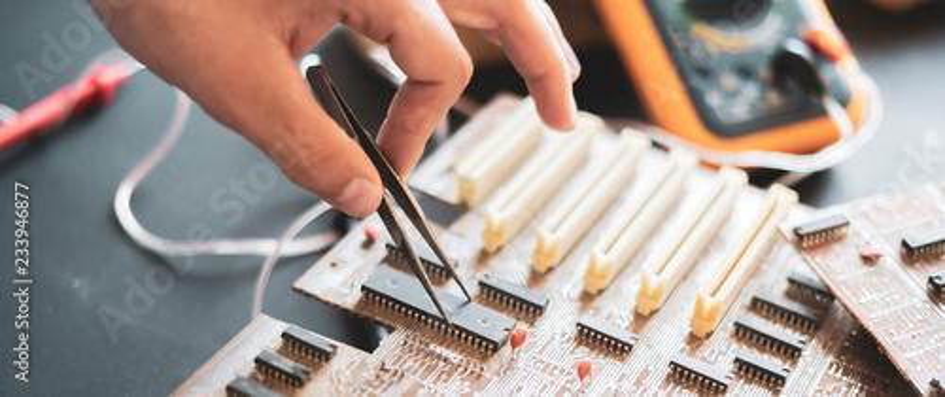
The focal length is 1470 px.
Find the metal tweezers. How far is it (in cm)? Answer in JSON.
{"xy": [388, 182], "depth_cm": 49.5}
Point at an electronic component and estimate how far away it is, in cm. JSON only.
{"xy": [424, 309], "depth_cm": 50.5}
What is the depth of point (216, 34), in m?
0.420
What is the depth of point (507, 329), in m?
0.500
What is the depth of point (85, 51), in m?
0.645
